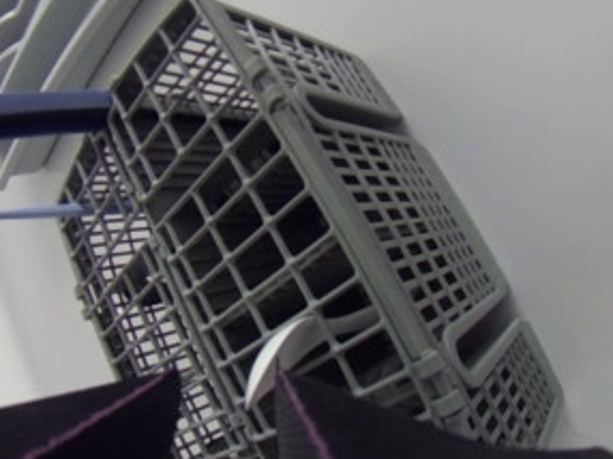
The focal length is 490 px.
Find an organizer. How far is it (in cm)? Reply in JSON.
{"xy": [279, 211], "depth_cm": 14.4}
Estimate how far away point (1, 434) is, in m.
0.054
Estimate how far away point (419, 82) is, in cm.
22.7
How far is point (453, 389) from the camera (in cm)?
11.4
